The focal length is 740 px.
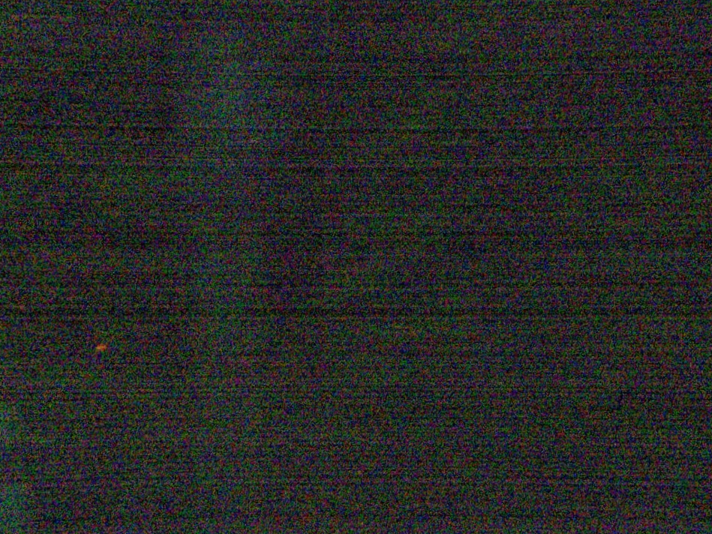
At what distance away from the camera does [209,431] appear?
7.64 m

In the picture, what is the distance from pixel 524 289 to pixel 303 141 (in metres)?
3.05

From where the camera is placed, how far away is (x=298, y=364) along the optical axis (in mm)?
7766

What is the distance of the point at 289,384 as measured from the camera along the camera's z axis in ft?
26.8

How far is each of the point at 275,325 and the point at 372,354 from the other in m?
1.26

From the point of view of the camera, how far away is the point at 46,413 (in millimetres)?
9363

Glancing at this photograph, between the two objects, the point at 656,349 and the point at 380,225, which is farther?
the point at 380,225

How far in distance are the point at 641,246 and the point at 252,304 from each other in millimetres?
3992

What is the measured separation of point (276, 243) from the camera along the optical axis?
341 inches

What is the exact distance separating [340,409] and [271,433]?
720 millimetres

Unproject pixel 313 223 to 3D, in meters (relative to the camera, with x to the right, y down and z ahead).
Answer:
(-0.48, -0.47, 8.44)

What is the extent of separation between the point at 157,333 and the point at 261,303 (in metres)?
3.40

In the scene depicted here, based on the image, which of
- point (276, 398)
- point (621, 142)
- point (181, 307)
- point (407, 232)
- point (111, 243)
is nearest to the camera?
point (621, 142)

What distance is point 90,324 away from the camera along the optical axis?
1107cm

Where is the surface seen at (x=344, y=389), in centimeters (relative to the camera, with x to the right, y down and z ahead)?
(-11, 122, 758)

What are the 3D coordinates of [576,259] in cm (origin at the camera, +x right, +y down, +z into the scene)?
(198, -6, 657)

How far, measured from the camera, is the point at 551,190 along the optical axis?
258 inches

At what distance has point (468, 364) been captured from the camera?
659 cm

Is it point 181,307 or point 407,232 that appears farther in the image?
point 181,307

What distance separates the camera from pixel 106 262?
10.4m

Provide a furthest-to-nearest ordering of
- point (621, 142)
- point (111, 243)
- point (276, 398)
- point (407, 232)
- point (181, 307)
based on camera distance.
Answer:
point (111, 243), point (181, 307), point (276, 398), point (407, 232), point (621, 142)

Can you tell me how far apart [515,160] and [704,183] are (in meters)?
1.63
